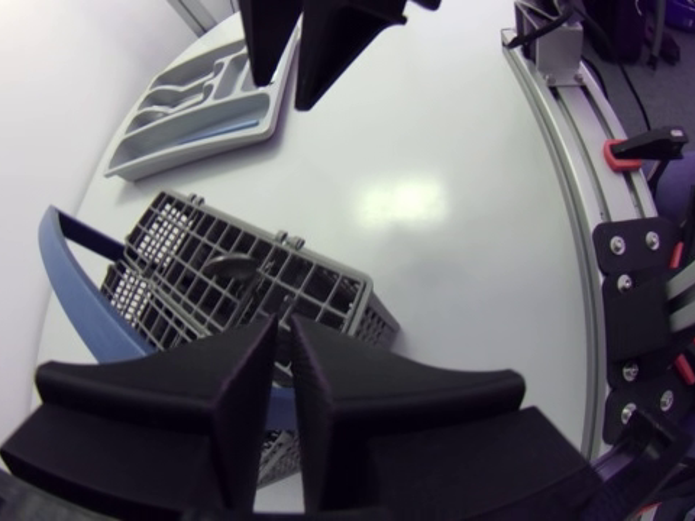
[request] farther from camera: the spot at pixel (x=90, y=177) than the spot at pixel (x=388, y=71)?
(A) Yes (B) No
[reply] (A)
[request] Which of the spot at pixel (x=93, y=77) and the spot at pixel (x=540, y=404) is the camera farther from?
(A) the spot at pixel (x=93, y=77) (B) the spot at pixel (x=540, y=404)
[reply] (A)
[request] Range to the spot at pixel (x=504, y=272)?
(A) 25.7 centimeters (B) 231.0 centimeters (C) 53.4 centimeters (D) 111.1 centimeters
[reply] (A)
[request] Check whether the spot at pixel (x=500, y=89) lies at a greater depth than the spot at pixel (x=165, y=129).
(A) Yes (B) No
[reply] (B)
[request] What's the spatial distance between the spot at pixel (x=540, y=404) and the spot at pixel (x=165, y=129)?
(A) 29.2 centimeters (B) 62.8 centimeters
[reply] (B)
